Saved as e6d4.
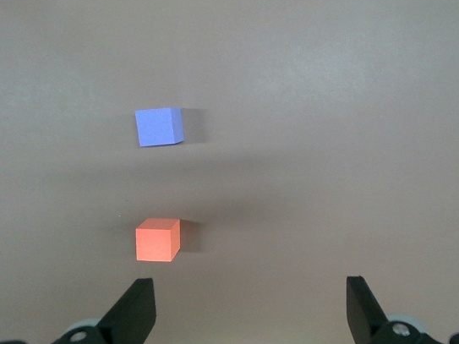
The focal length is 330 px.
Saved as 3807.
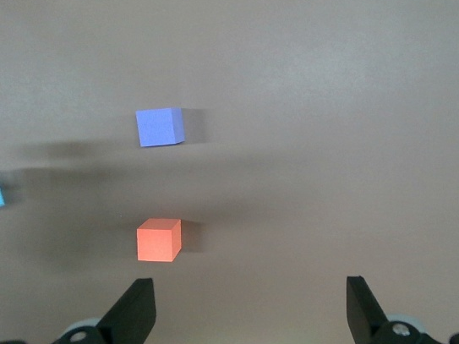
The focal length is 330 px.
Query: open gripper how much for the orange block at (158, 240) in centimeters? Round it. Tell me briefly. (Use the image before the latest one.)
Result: It's about 8 cm across.
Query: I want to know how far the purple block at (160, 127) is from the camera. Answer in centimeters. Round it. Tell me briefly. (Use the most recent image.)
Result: 54 cm, roughly.
